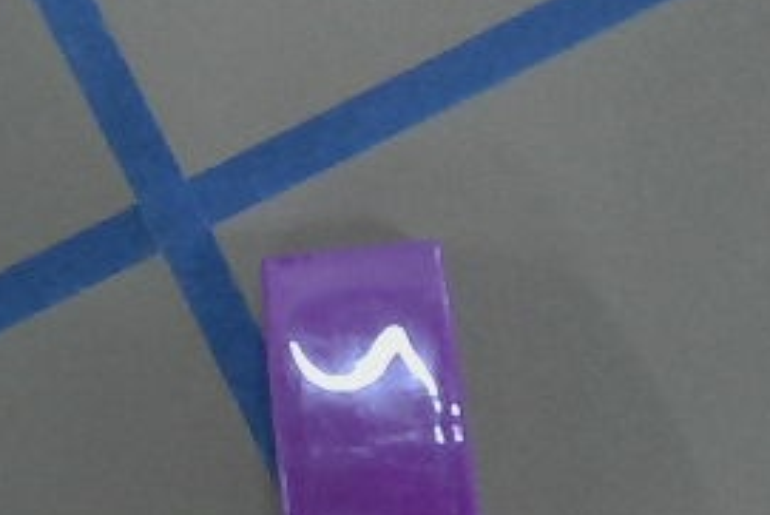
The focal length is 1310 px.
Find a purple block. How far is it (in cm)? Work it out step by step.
Location: (367, 385)
Opposite edges: (277, 431), (463, 408)
Size in pixels = sqrt((463 - 277)^2 + (431 - 408)^2) = 187 px
True size ≈ 3.0 cm
Depth = focal length * true size / size in pixels = 1310 * 3.0 / 187 = 21.0 cm
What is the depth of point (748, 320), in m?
0.24
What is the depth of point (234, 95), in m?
0.24
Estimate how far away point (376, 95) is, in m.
0.24
